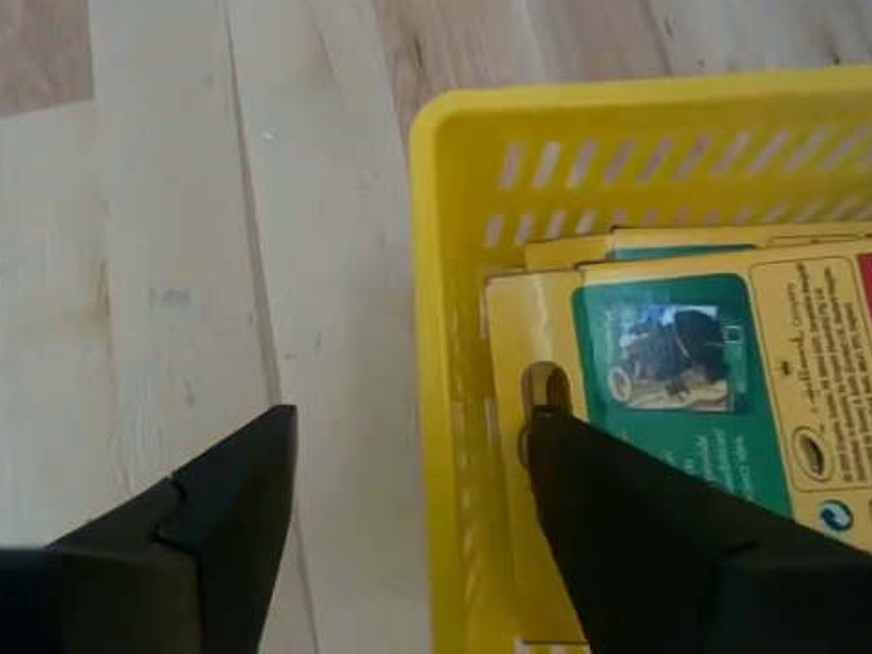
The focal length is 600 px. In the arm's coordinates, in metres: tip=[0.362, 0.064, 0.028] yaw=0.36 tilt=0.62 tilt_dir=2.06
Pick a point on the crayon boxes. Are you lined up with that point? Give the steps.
Crayon boxes: pixel (722, 378)
Where the gripper would land if lowered vertically: (412, 426)
Error right in the picture ≈ 0.059 m
Error up in the picture ≈ 0.010 m
Picture right, in the arm's axes = (cos(yaw), sin(yaw)) = (cos(0.36), sin(0.36)) = (0.936, 0.352)
Picture up, in the arm's axes = (-sin(yaw), cos(yaw)) = (-0.352, 0.936)
Move = error right × picture right + error up × picture up = 0.059 × (0.936, 0.352) + 0.010 × (-0.352, 0.936) = (0.052, 0.030) m
New position = tip + move = (0.362, 0.064) + (0.052, 0.030) = (0.414, 0.094) m
Distance to move = √(0.052² + 0.030²) = 0.060 m
Lined up (within 0.02 m)? 0.060 ≥ 0.02, so no
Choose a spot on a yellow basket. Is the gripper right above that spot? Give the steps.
Yellow basket: pixel (451, 325)
Where the gripper would land if lowered vertically: (412, 426)
Error right in the picture ≈ 0.006 m
Error up in the picture ≈ 0.017 m
Picture right, in the arm's axes = (cos(yaw), sin(yaw)) = (cos(0.36), sin(0.36)) = (0.936, 0.352)
Picture up, in the arm's axes = (-sin(yaw), cos(yaw)) = (-0.352, 0.936)
Move = error right × picture right + error up × picture up = 0.006 × (0.936, 0.352) + 0.017 × (-0.352, 0.936) = (0.000, 0.018) m
New position = tip + move = (0.362, 0.064) + (0.000, 0.018) = (0.362, 0.082) m
Distance to move = √(0.000² + 0.018²) = 0.018 m
Lined up (within 0.02 m)? 0.018 < 0.02, so yes
